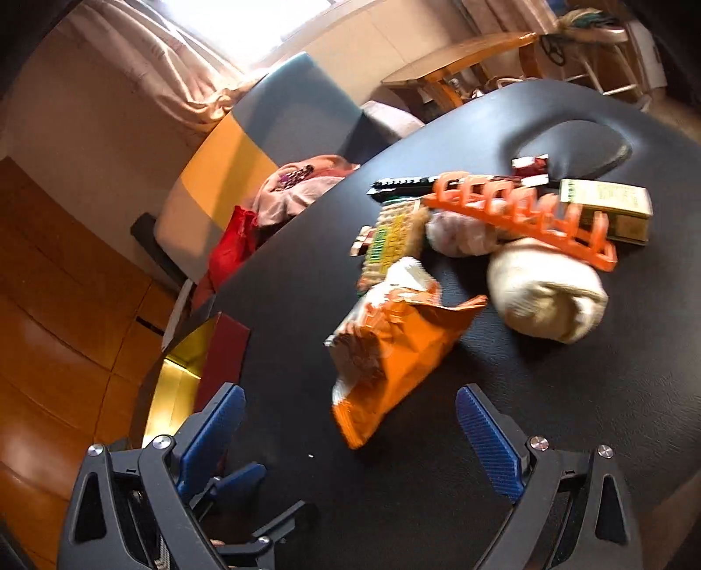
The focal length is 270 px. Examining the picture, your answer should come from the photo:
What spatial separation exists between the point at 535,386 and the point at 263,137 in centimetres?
105.7

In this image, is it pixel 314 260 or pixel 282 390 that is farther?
pixel 314 260

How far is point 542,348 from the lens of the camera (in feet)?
0.43

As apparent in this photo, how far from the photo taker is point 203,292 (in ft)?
3.08

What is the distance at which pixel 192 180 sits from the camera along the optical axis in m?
0.92

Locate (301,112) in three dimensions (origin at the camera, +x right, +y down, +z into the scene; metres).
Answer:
(-0.171, -0.689, 0.767)

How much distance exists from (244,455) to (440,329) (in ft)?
0.82

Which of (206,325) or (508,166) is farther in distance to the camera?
(206,325)

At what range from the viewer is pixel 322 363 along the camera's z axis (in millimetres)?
252

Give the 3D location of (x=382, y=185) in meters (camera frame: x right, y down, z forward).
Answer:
(0.035, -0.125, 0.258)

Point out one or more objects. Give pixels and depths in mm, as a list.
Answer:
- orange comb-like rack (526, 215): 129 mm
- cracker packet (388, 239): 231 mm
- small red wrapper (530, 165): 182 mm
- orange snack bag (394, 347): 147 mm
- black toothed strip (403, 182): 240 mm
- cream rolled sock (548, 294): 107 mm

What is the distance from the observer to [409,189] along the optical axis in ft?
0.77

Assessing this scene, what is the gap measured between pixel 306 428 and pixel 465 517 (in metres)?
0.15

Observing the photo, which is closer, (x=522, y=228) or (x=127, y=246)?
(x=522, y=228)

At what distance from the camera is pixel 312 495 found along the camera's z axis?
6.99 inches

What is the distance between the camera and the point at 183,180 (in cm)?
92.8

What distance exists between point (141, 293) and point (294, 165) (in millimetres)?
1359

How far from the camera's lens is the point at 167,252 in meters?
1.13
